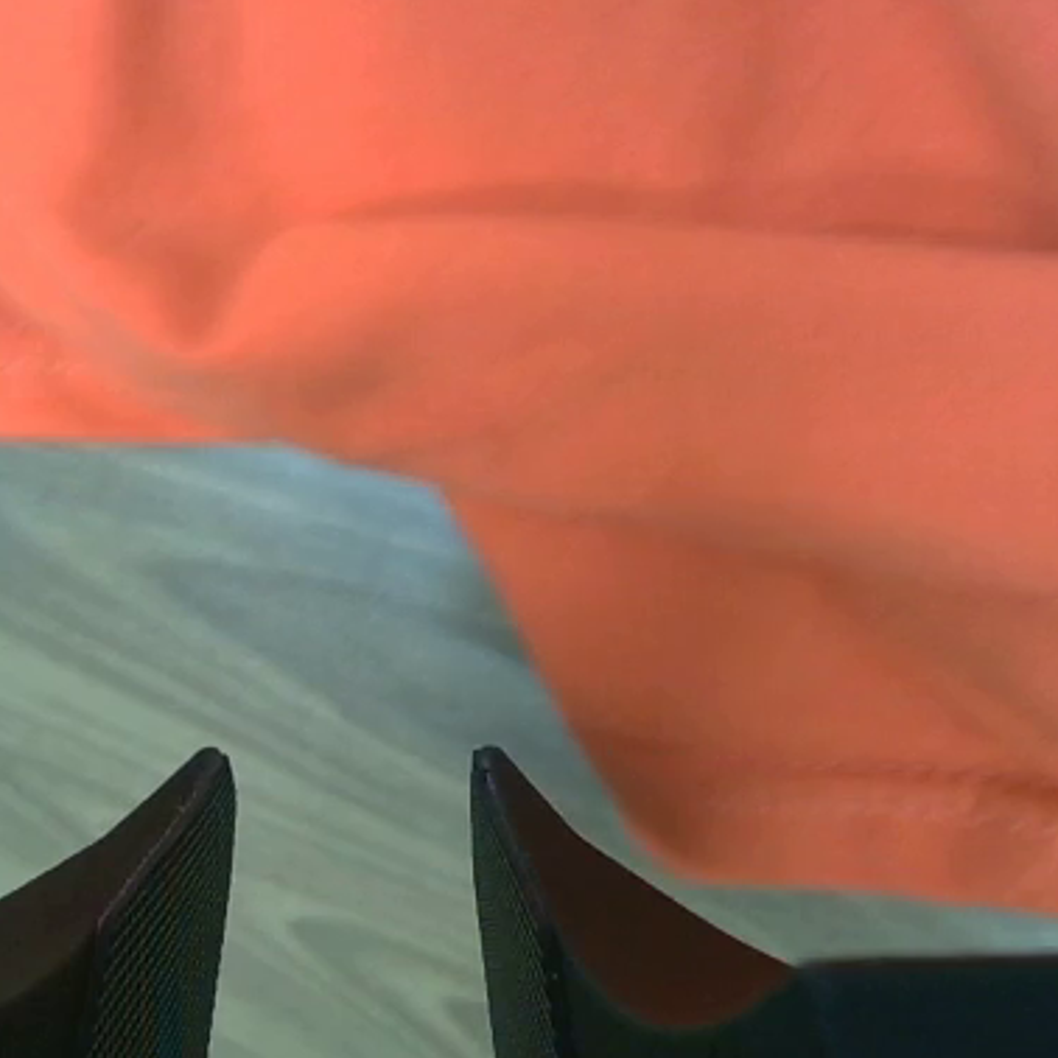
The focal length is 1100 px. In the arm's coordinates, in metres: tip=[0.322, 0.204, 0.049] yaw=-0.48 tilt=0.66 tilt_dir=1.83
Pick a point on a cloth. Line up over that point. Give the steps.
Cloth: at (810, 300)
Going straight down, the gripper lands at: (458, 669)
Offset right in the picture ≈ 0.049 m
Offset up in the picture ≈ 0.062 m
Picture right, in the arm's axes = (cos(yaw), sin(yaw)) = (cos(-0.48), sin(-0.48)) = (0.887, -0.462)
Picture up, in the arm's axes = (-sin(yaw), cos(yaw)) = (0.462, 0.887)
Move = offset right · picture right + offset up · picture up = 0.049 · (0.887, -0.462) + 0.062 · (0.462, 0.887) = (0.072, 0.032) m
Goal = tip + move = (0.322, 0.204) + (0.072, 0.032) = (0.394, 0.236) m
Length of the move = √(0.072² + 0.032²) = 0.079 m
Lined up to begin with (within 0.02 m)? 0.079 ≥ 0.02, so no
